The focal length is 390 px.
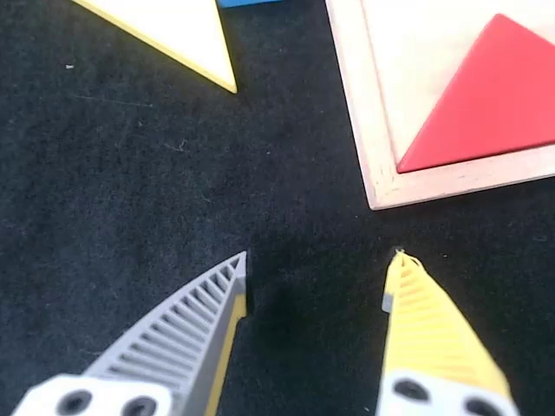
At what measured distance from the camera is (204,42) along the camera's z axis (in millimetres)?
140

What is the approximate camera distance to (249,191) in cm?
13.8

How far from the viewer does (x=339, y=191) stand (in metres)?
0.138

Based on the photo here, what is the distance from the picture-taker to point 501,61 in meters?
0.133

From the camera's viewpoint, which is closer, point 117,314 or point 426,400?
point 426,400

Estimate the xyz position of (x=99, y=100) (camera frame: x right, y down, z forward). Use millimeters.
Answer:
(-60, -37, 142)

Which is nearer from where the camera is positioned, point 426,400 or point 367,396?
point 426,400

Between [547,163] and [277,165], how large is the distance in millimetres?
91

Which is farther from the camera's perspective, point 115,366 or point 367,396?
point 367,396

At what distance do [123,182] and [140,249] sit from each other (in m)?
0.024

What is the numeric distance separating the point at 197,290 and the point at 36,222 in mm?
71

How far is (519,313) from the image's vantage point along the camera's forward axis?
134 mm

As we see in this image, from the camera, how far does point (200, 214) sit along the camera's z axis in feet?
0.451

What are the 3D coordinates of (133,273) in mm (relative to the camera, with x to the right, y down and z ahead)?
(-46, 24, 135)

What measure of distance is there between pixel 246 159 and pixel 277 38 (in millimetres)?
46

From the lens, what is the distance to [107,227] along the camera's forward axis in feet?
0.450

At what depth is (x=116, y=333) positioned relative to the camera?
13.4 cm

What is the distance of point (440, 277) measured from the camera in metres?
0.135

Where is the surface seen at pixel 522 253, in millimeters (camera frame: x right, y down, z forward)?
(87, 17, 136)

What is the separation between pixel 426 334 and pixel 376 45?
0.329ft

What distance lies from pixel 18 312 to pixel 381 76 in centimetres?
15.0
